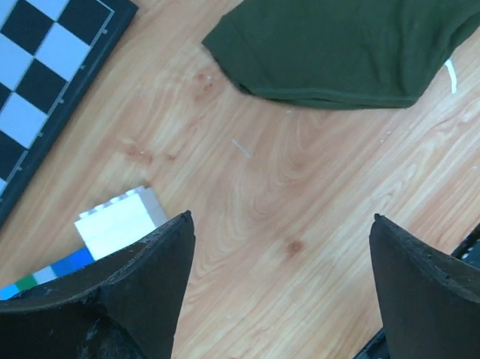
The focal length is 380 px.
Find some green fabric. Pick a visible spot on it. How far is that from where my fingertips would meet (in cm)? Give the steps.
Where the fingertips would meet: at (281, 221), depth ≈ 14.9 cm
Green fabric: at (339, 40), depth ≈ 31.7 cm
Forward = object depth - fingertip depth = 31.7 - 14.9 = 16.8 cm
Right of the fingertips ≈ 4.7 cm
Down from the fingertips ≈ -13.3 cm
Distance = √(forward² + right² + down²) = √(16.8² + 4.7² + (-13.3)²) = 21.9 cm
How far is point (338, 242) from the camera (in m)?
0.352
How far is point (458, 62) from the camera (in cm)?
32.6
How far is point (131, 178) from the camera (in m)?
0.351
